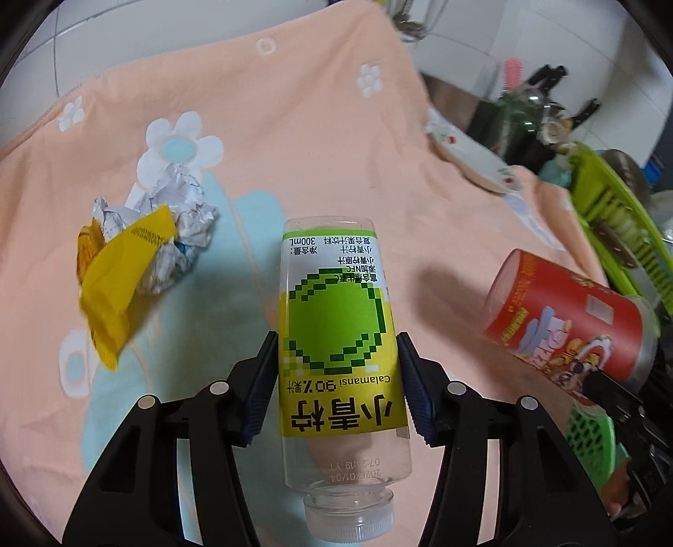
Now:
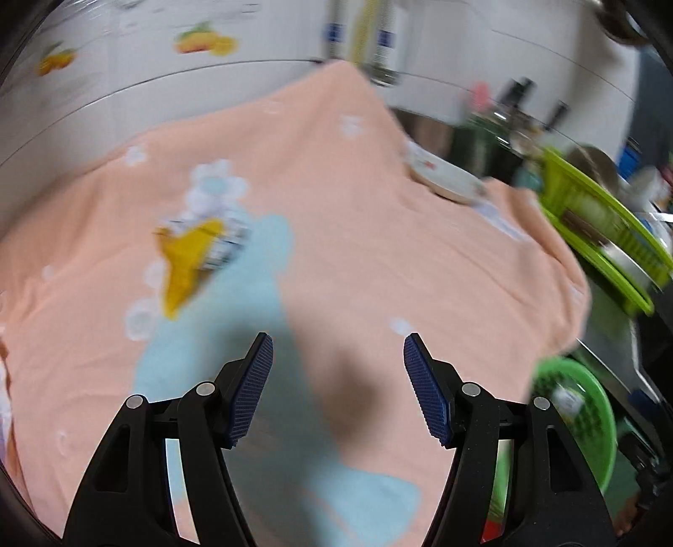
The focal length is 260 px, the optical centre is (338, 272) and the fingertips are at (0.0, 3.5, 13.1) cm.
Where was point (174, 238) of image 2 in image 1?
[102, 239]
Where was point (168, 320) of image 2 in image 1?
[107, 368]
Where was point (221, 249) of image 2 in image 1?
[169, 262]
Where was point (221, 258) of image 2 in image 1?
[169, 275]
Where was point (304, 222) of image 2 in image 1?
[302, 206]
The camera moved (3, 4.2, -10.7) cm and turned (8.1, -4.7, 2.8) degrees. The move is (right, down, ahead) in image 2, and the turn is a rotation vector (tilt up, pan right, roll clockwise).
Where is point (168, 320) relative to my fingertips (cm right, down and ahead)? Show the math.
Match in image 1: (107, 368)
Lens distortion: too large to triangulate
Depth by eye ≈ 22.3 cm
Right of the camera ≈ -17.5 cm
Down from the camera ≈ 5.0 cm
From the fingertips = (right, down, depth) - fingertips = (-17.5, 5.0, 22.3) - (0.0, 3.5, 13.1) = (-17.5, 1.5, 9.2) cm
Would closing now pinch that exact spot? no
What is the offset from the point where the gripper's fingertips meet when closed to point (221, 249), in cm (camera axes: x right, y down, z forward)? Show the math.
Match in image 1: (169, 262)
Lens distortion: large, but it mostly cancels out here
With the camera's turn undone = (169, 262) rotated by (-8.1, 4.7, -2.8) degrees = (197, 306)
Disparity in y = 306 - 249 = 57 px
Pixels from centre = 306 - 272 = 34 px
Depth = (focal length × move down - pixels from centre × move ahead) / disparity = (260 × 4.2 - 34 × (-10.7)) / 57 = (1092 - (-363.8)) / 57 = 1455.8 / 57 = 25.5 cm
Right of the camera ≈ -12.3 cm
Down from the camera ≈ -2.4 cm
From the fingertips = (right, down, depth) - fingertips = (-12.3, -2.4, 25.5) - (0.0, 3.5, 13.1) = (-12.3, -5.9, 12.4) cm
Would closing now pinch that exact spot? no
